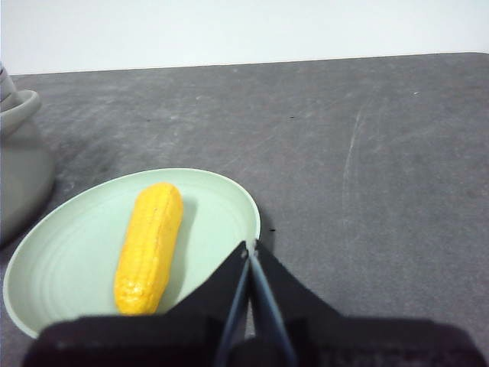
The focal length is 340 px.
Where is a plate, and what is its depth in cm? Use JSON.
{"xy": [59, 273], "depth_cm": 28.6}
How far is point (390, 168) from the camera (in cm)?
37.5
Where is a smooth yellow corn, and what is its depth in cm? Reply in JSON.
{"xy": [145, 260], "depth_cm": 24.4}
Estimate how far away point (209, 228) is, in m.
0.315
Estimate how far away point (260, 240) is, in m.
0.300
